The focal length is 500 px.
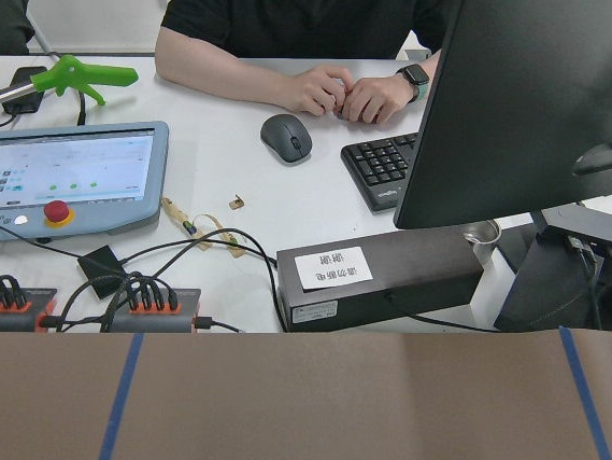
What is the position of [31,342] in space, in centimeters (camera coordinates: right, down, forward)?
(-25.1, 10.2, 46.0)

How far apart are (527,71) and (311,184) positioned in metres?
0.41

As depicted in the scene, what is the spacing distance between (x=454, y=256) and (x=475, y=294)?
0.255ft

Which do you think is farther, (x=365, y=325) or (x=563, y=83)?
(x=365, y=325)

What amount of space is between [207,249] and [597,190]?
47.3 cm

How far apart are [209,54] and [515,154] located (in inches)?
24.36

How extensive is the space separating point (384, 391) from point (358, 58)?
2.544 ft

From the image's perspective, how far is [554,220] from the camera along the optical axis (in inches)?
24.24

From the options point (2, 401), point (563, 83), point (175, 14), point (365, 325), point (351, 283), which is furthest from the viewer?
point (175, 14)

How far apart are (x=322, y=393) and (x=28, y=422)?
242 millimetres

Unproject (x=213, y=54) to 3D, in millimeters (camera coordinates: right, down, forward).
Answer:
(-165, -313, 886)

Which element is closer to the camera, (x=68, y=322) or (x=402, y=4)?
(x=68, y=322)

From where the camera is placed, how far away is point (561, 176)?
1.614 feet

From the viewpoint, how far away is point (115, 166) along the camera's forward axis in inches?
28.88

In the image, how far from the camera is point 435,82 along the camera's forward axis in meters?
0.37

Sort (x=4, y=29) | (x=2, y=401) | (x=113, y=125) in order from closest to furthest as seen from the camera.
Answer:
(x=2, y=401), (x=113, y=125), (x=4, y=29)

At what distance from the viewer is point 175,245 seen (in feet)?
2.20

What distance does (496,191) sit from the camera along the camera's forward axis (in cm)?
48.5

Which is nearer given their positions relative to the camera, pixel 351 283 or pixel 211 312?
pixel 351 283

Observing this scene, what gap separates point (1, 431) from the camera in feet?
1.34

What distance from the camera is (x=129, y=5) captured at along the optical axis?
2127 mm

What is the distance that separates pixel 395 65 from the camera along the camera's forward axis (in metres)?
0.99

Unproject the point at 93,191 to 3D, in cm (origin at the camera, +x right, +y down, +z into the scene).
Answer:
(-29.7, -5.4, 69.9)
